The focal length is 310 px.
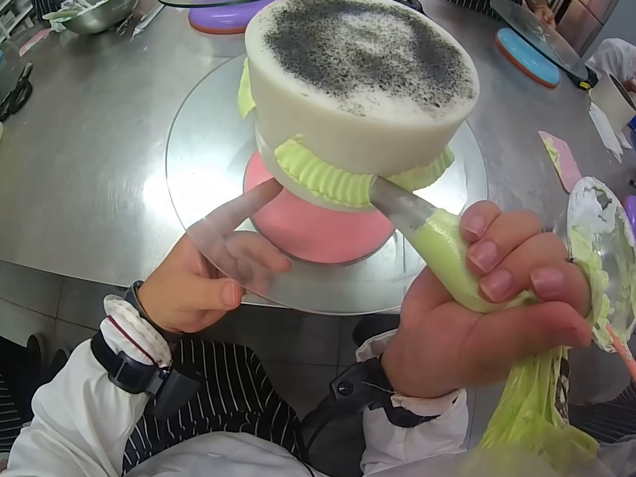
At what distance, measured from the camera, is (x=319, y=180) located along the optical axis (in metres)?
0.173

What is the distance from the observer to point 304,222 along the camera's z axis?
27.7 centimetres

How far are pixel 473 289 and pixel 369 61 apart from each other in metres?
0.127

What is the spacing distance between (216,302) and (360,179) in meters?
0.123

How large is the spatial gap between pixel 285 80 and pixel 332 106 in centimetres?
2.7

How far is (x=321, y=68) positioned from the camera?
14.0cm

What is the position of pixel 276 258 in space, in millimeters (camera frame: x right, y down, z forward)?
(-30, 15, 222)

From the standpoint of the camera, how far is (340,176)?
173mm

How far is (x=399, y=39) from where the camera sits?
16.0 cm

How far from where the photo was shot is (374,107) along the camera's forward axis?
13.5 cm

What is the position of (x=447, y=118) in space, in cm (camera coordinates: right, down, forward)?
(6.8, -6.1, 13.9)

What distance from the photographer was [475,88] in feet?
0.498

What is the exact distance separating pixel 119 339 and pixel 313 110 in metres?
0.239

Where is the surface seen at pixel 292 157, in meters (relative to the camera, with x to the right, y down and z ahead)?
(-0.014, -0.045, 0.169)

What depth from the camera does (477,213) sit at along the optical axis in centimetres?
13.2

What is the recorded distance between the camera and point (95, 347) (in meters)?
0.220
